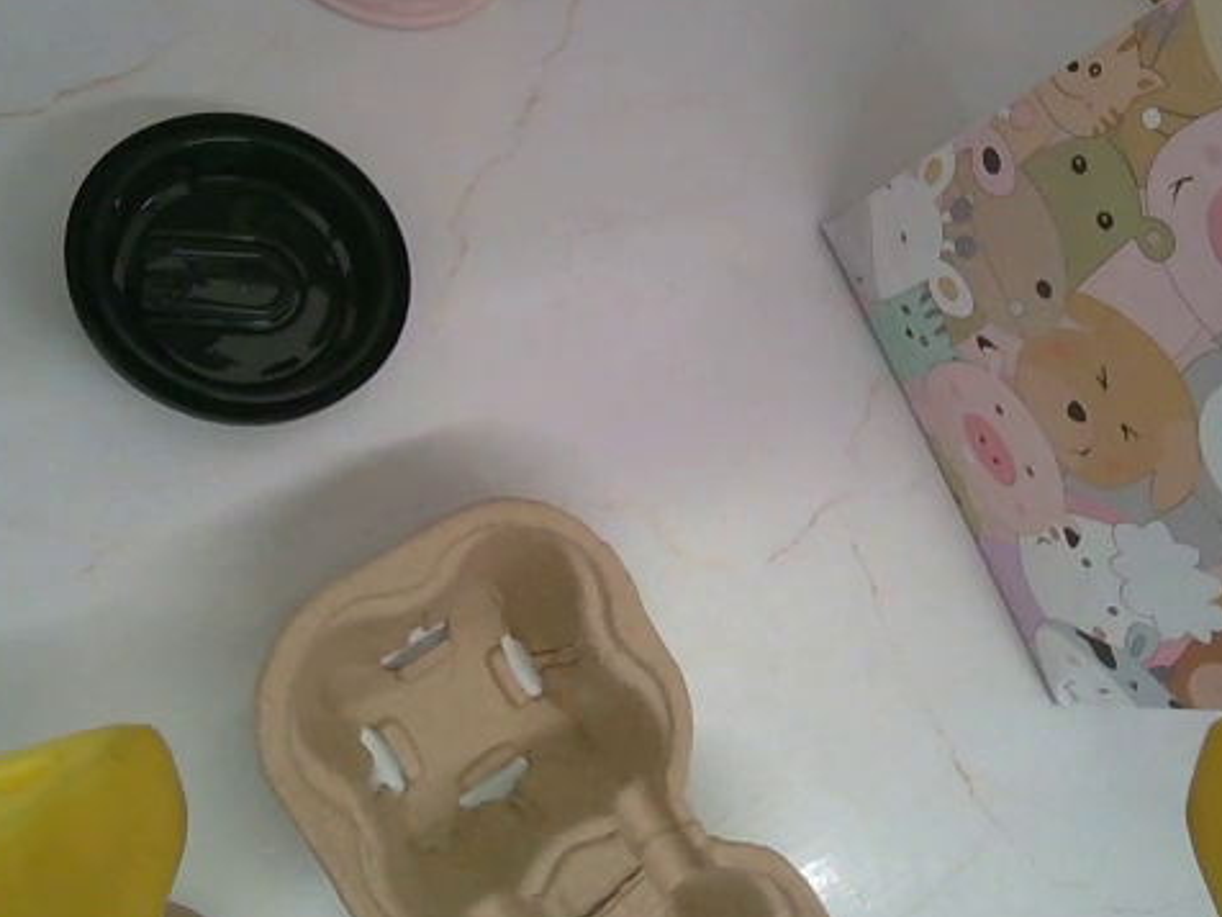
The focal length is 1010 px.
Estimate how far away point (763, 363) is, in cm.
37.0
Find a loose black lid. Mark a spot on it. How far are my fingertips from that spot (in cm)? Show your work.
Where the fingertips would meet: at (683, 775), depth ≈ 9.4 cm
Loose black lid: at (237, 263), depth ≈ 29.1 cm
Forward = object depth − fingertip depth = 29.1 − 9.4 = 19.7 cm
Right of the fingertips ≈ -12.6 cm
Down from the fingertips ≈ -7.4 cm
Straight-line distance = √(forward² + right² + down²) = √(19.7² + (-12.6)² + (-7.4)²) = 24.5 cm
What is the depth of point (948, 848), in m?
0.36
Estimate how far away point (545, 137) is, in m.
0.35
